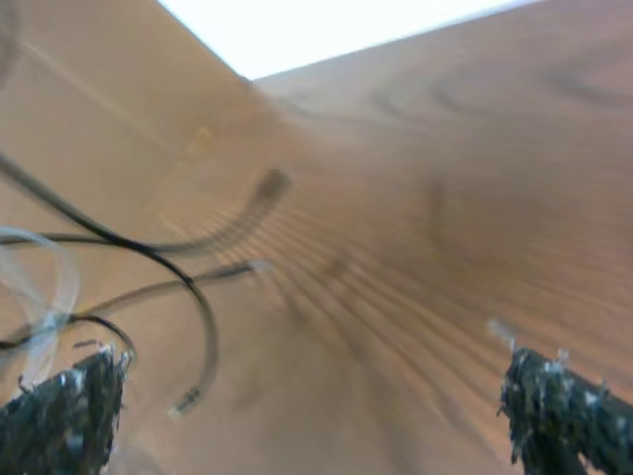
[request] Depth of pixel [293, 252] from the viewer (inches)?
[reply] around 16.9in
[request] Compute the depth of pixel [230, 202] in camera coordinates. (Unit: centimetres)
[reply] around 60.7cm
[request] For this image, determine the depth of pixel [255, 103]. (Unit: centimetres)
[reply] around 76.7cm
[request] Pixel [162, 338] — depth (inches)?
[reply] around 20.8in
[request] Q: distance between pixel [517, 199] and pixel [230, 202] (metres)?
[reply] around 0.414m
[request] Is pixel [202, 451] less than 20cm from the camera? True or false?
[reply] false
